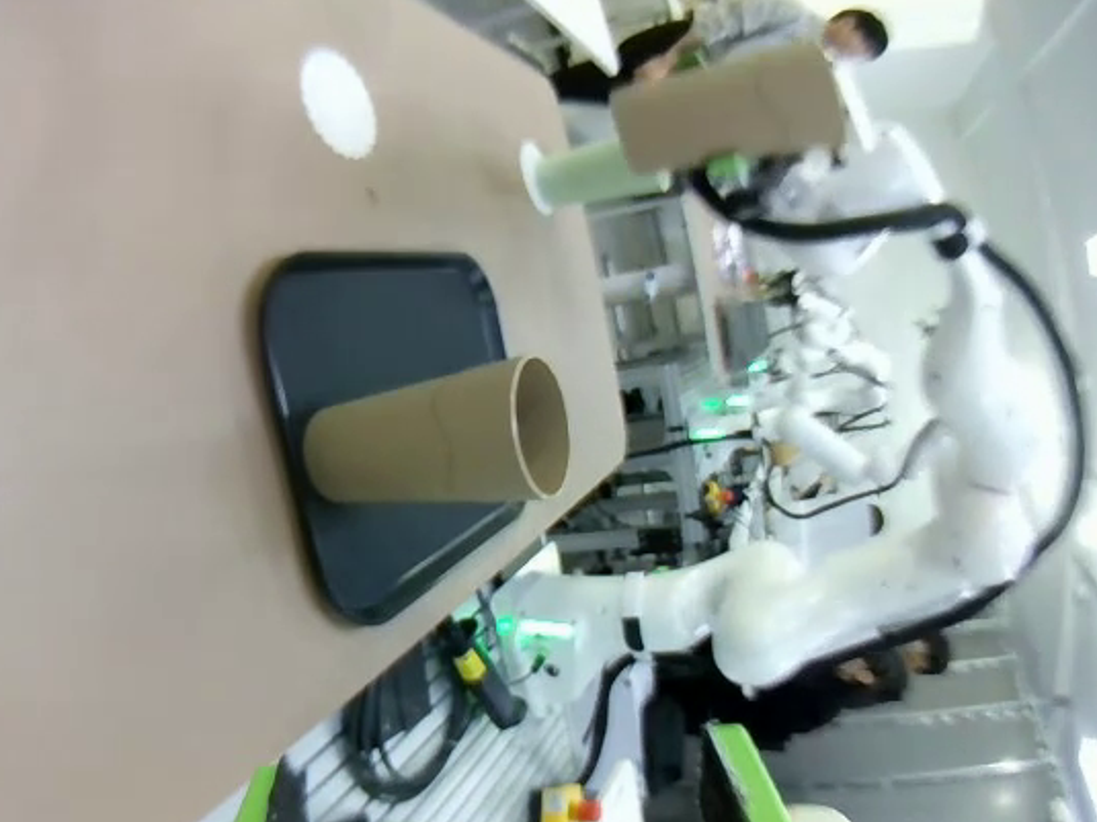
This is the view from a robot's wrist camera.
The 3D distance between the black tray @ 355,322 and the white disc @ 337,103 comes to 19 cm.
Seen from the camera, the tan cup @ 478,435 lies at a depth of 40 cm.
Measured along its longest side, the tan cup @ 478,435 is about 17 cm.
